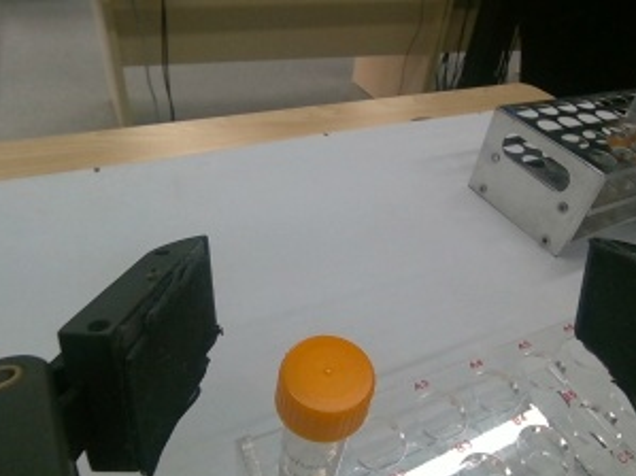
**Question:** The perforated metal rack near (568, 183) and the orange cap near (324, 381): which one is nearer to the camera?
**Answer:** orange cap

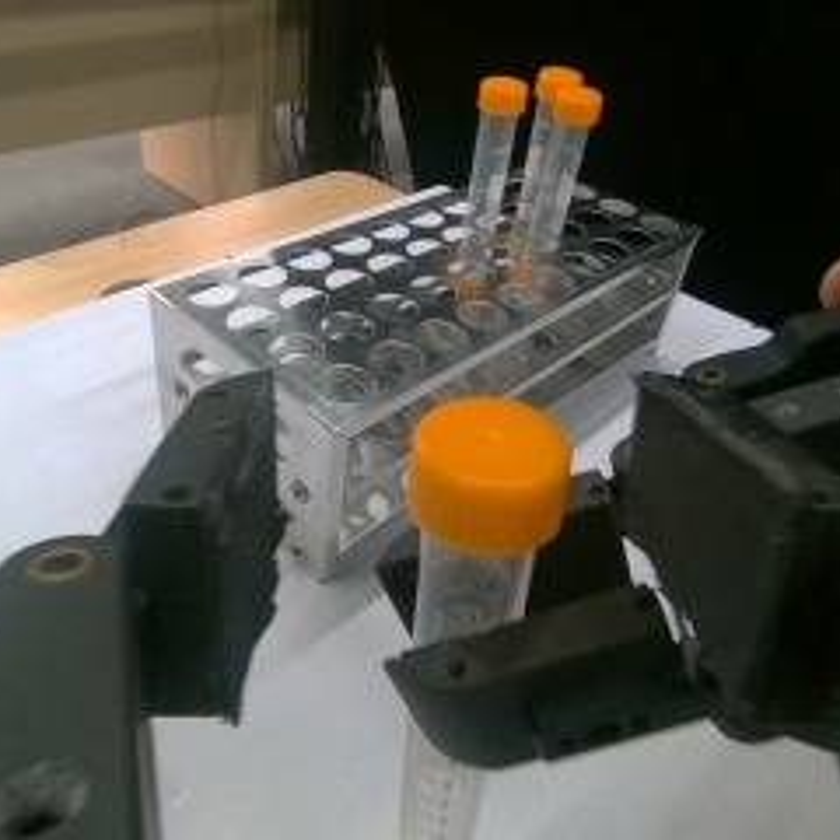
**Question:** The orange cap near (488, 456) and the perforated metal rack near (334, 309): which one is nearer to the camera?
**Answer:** orange cap

